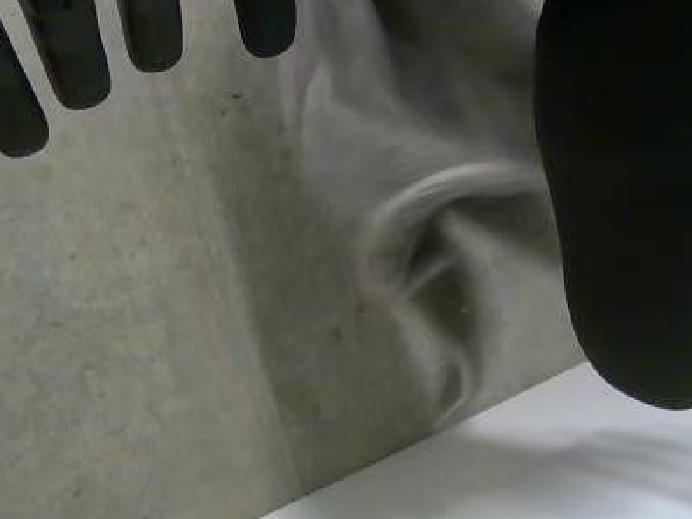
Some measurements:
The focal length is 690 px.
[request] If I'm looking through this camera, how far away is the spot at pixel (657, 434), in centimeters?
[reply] About 61.3cm
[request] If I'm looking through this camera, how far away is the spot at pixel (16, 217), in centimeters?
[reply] About 62.6cm
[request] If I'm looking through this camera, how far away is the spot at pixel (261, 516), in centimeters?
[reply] About 70.3cm
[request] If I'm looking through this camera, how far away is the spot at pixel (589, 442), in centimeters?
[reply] About 63.8cm
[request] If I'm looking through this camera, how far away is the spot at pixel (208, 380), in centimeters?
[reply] About 69.2cm
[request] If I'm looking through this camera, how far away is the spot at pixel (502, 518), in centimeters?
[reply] About 54.4cm
